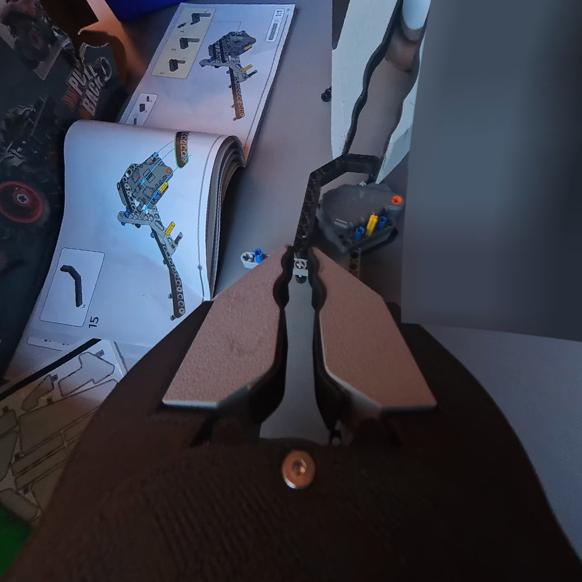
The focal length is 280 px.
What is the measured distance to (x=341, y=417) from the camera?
0.241 feet

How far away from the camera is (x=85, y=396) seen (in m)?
0.19

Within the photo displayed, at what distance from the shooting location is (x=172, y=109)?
0.24 metres

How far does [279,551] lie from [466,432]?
43mm

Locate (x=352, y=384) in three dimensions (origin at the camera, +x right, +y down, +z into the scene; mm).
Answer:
(15, 23, 70)

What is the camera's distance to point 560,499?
0.15 meters

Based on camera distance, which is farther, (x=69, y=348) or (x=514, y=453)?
(x=69, y=348)

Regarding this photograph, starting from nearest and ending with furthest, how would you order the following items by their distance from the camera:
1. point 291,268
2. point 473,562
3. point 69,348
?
point 473,562 → point 291,268 → point 69,348

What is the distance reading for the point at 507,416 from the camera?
161mm

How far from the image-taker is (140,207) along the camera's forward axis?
0.19 meters

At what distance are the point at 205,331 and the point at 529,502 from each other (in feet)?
0.27

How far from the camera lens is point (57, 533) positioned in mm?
49

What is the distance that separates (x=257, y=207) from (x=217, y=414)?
175mm

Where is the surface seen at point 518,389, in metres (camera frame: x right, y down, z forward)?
(0.135, 0.058, 0.164)

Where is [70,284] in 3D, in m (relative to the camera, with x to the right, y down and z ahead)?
(-0.159, -0.006, 0.207)

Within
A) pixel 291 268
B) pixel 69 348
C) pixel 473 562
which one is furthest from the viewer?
pixel 69 348

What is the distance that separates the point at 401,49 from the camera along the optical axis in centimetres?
17.7

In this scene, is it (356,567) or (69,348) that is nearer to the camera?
(356,567)

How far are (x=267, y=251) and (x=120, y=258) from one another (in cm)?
10.8

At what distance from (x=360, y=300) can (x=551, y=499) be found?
0.17 meters

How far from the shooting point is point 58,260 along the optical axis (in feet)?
0.69

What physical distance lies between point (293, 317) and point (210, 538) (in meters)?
0.15

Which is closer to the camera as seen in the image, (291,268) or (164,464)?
(164,464)
